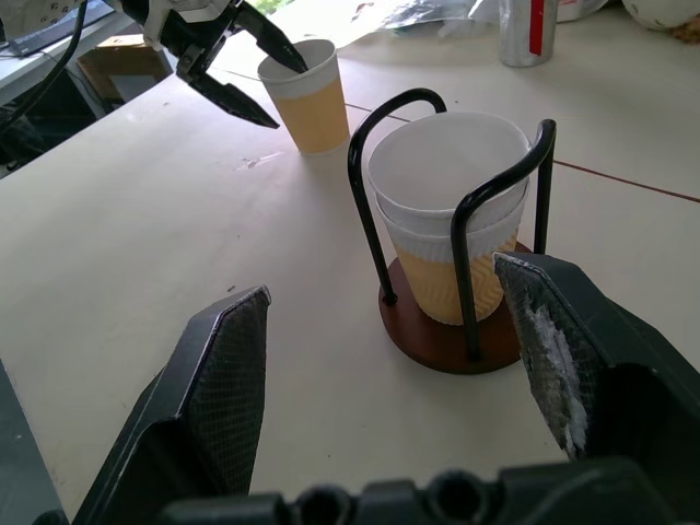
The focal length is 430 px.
Q1. Between the point at (x=529, y=362) and the point at (x=144, y=186), which is further from where the shot was taken?
A1. The point at (x=144, y=186).

Q2. So how far away from us is the point at (x=66, y=307) in this picture in cm?
A2. 35.9 centimetres.

Q3. camera distance: the point at (x=158, y=334) less than the point at (x=489, y=186)? Write 1 for yes and 0 for no.
A3. 0

Q4. How far does the camera sit from the point at (x=481, y=41) in cm?
A4. 48.1 centimetres.

Q5. Measure how far the point at (x=84, y=345) and the point at (x=529, y=362) are from each other. [cm]
A5. 33.8 centimetres.

